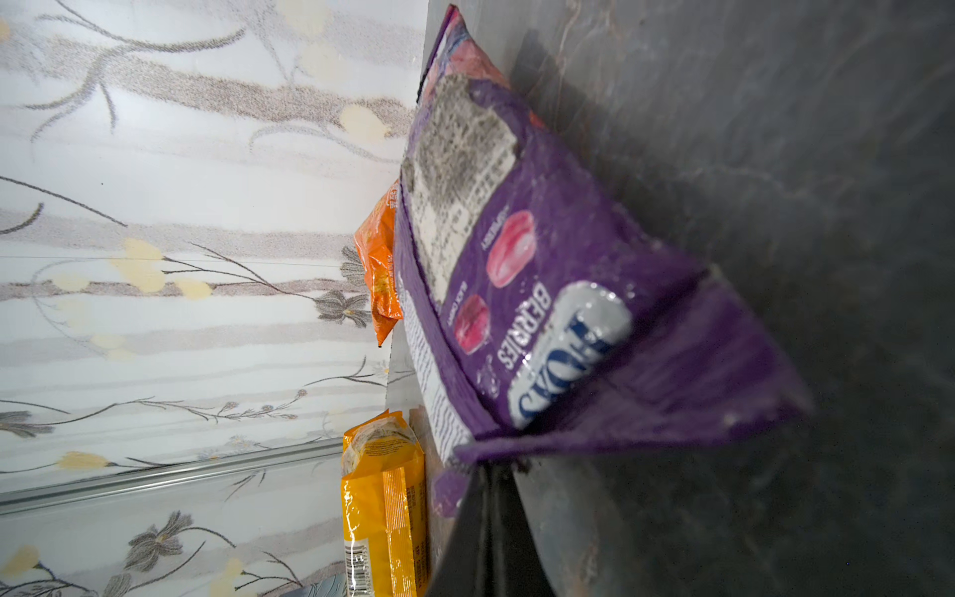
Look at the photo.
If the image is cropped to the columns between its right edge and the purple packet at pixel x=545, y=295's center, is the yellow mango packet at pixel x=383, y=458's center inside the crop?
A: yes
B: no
B
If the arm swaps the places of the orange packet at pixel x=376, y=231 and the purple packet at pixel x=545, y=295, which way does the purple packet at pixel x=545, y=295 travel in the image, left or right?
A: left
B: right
A
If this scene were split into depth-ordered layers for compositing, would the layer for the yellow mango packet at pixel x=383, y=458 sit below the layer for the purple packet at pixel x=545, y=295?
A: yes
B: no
A
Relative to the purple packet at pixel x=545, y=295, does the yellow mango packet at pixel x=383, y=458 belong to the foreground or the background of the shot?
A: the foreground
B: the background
B
